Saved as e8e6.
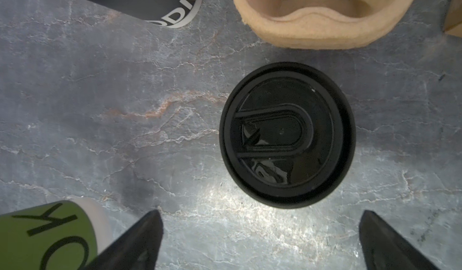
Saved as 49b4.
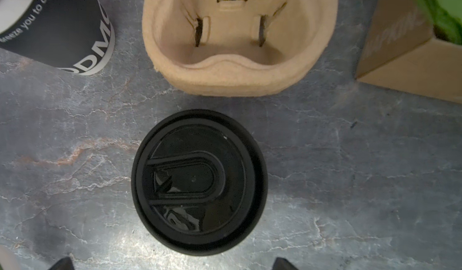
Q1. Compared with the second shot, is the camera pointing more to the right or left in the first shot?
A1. Left

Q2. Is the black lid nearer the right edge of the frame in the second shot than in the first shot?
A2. No

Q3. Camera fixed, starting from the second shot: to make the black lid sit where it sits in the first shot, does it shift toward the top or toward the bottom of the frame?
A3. Toward the top

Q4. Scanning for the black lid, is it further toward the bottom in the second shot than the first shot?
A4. Yes

